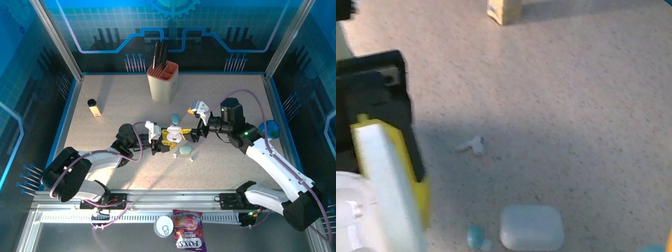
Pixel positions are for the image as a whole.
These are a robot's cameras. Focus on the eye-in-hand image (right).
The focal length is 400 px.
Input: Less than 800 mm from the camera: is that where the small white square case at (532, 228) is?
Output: Yes
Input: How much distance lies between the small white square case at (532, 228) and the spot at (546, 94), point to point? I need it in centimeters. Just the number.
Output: 20.4
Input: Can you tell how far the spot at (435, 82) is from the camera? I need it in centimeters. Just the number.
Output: 53.0
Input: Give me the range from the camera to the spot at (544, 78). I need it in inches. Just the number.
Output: 21.7
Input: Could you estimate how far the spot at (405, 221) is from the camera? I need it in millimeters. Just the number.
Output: 115
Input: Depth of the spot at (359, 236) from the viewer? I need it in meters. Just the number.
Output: 0.141
